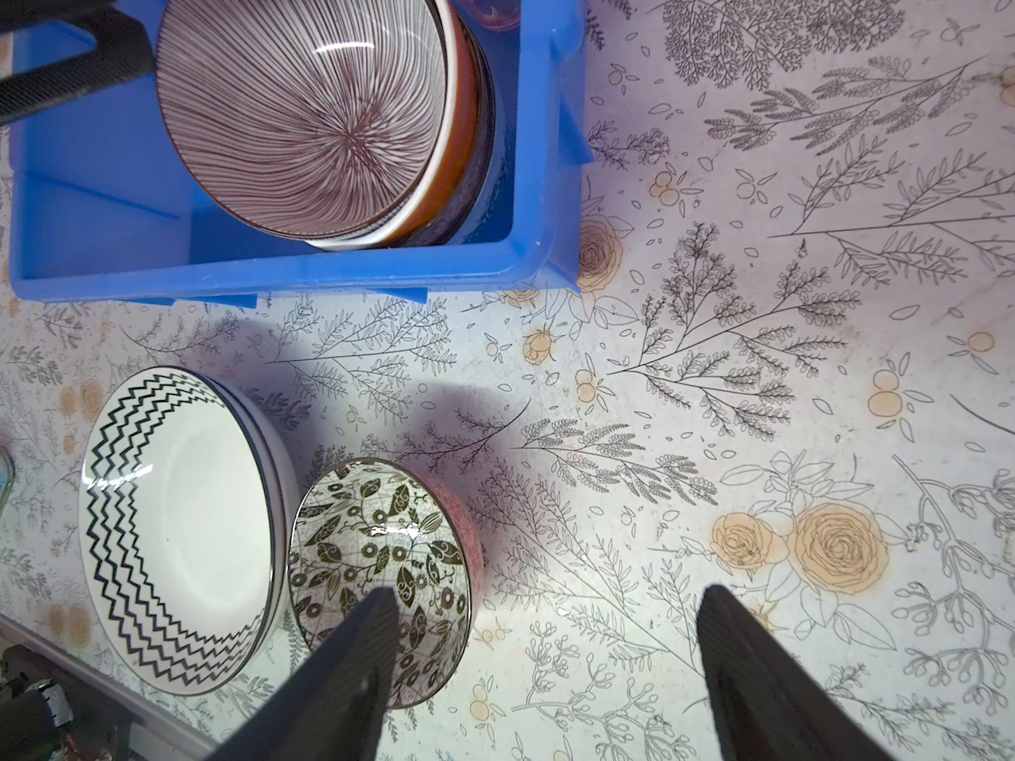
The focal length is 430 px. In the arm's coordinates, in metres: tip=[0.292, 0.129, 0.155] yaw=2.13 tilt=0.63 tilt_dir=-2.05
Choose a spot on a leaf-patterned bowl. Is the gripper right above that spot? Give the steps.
Leaf-patterned bowl: pixel (384, 529)
Where the gripper would land: (636, 488)
Gap right in the image ≈ -0.156 m
Gap up in the image ≈ -0.031 m
Image right, in the arm's axes = (cos(yaw), sin(yaw)) = (cos(2.13), sin(2.13)) = (-0.531, 0.848)
Image up, in the arm's axes = (-sin(yaw), cos(yaw)) = (-0.848, -0.531)
Move = gap right × image right + gap up × image up = -0.156 × (-0.531, 0.848) + (-0.031) × (-0.848, -0.531) = (0.109, -0.116) m
Goal = tip + move = (0.292, 0.129) + (0.109, -0.116) = (0.401, 0.013) m
Length of the move = √(0.109² + (-0.116)²) = 0.159 m
Lined up (within 0.02 m)? 0.159 ≥ 0.02, so no
